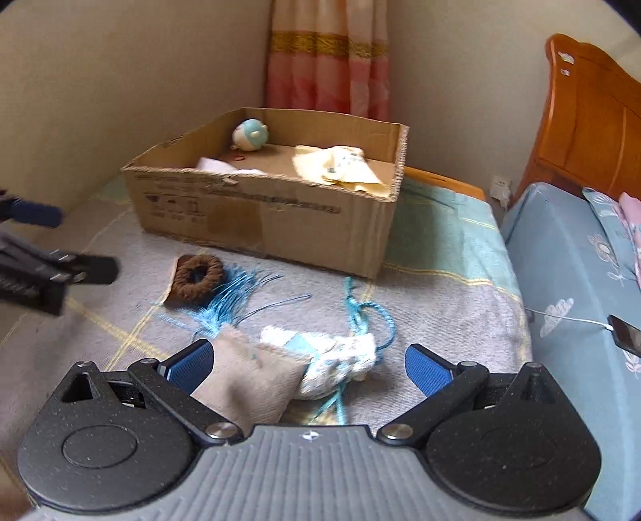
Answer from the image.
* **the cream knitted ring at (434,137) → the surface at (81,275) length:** no cream knitted ring in view
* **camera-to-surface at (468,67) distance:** 80.9 centimetres
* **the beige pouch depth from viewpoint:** 16.0 centimetres
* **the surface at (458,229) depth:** 31.3 centimetres
